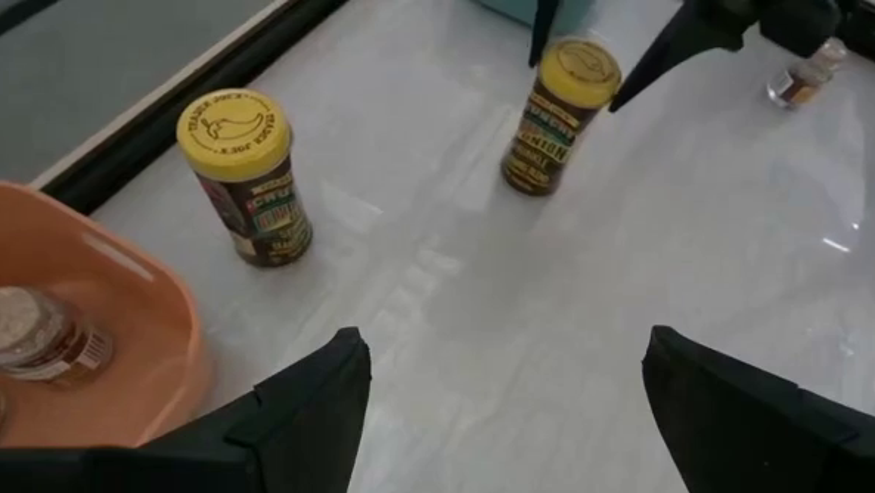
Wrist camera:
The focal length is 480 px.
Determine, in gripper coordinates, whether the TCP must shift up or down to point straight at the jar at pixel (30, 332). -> down
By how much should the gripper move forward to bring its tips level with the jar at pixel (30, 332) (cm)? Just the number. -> 9.6
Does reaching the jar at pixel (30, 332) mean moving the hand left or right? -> left
